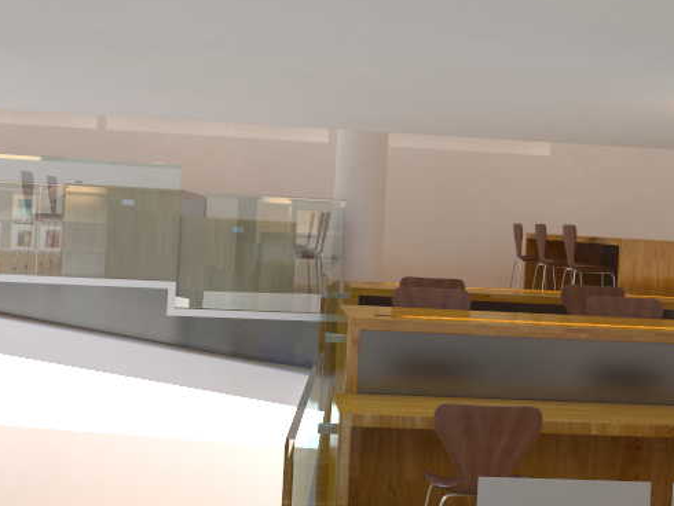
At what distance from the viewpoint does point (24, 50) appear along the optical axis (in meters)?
1.90

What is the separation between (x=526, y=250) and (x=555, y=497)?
27.6ft

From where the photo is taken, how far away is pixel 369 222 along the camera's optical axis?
32.7 feet

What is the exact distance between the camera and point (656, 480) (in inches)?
201

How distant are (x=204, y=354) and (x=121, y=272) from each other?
771 millimetres

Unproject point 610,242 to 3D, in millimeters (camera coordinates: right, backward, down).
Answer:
(1944, -8595, -73)

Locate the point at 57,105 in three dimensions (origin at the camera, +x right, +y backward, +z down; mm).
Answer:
(-657, -2902, -349)

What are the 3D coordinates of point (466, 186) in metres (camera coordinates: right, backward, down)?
(1.28, -11.91, -0.66)

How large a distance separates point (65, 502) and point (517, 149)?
219 inches

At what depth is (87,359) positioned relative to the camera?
7.97 meters

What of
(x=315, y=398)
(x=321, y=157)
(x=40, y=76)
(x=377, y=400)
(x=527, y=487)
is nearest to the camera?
(x=40, y=76)

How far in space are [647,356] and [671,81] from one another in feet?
11.4

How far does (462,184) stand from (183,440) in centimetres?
366

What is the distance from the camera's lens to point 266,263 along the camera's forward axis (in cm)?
813

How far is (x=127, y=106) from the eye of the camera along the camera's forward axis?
2829 mm

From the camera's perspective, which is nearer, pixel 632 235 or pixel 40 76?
pixel 40 76

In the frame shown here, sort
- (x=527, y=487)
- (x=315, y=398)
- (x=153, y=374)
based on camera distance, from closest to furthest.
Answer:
(x=527, y=487), (x=315, y=398), (x=153, y=374)

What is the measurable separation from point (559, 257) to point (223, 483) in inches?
153

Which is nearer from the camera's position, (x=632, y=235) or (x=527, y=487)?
(x=527, y=487)

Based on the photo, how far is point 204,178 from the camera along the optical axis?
464 inches

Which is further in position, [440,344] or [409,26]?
[440,344]

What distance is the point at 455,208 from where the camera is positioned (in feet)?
39.1

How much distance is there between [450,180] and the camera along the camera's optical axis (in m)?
11.9
